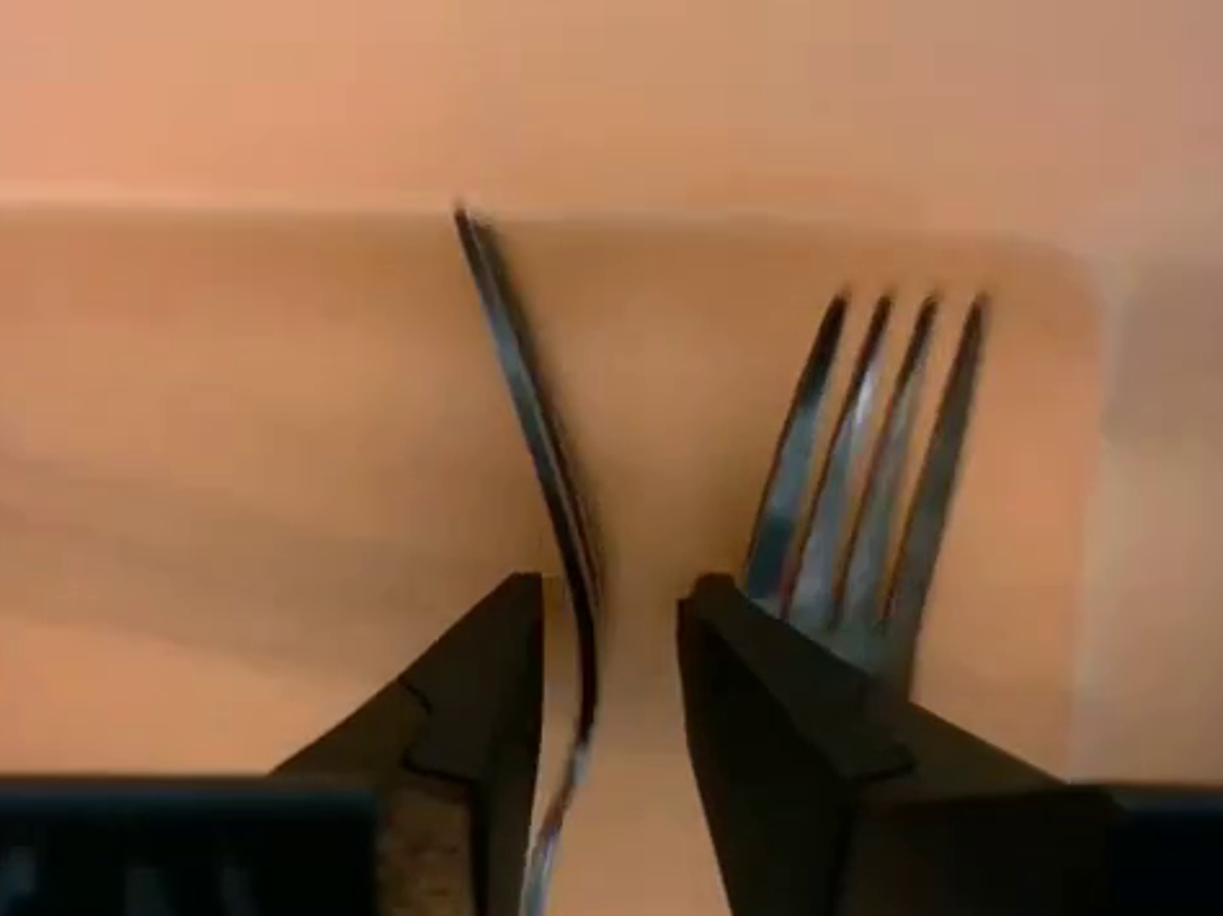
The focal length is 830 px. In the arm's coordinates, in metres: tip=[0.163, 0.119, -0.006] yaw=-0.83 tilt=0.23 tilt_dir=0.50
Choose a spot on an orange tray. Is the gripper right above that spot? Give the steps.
Orange tray: pixel (83, 465)
Spot straight below the gripper: (609, 609)
Offset right in the picture ≈ -0.068 m
Offset up in the picture ≈ 0.019 m
Picture right, in the arm's axes = (cos(yaw), sin(yaw)) = (cos(-0.83), sin(-0.83)) = (0.675, -0.738)
Picture up, in the arm's axes = (-sin(yaw), cos(yaw)) = (0.738, 0.675)
Move = offset right × picture right + offset up × picture up = -0.068 × (0.675, -0.738) + 0.019 × (0.738, 0.675) = (-0.032, 0.063) m
New position = tip + move = (0.163, 0.119) + (-0.032, 0.063) = (0.131, 0.182) m
Distance to move = √((-0.032)² + 0.063²) = 0.071 m
Lined up (within 0.02 m)? 0.071 ≥ 0.02, so no
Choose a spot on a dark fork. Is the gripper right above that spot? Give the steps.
Dark fork: pixel (548, 491)
Spot straight below the gripper: (609, 609)
Offset right in the picture ≈ -0.008 m
Offset up in the picture ≈ 0.016 m
Picture right, in the arm's axes = (cos(yaw), sin(yaw)) = (cos(-0.83), sin(-0.83)) = (0.675, -0.738)
Picture up, in the arm's axes = (-sin(yaw), cos(yaw)) = (0.738, 0.675)
Move = offset right × picture right + offset up × picture up = -0.008 × (0.675, -0.738) + 0.016 × (0.738, 0.675) = (0.006, 0.017) m
New position = tip + move = (0.163, 0.119) + (0.006, 0.017) = (0.169, 0.136) m
Distance to move = √(0.006² + 0.017²) = 0.018 m
Lined up (within 0.02 m)? 0.018 < 0.02, so yes
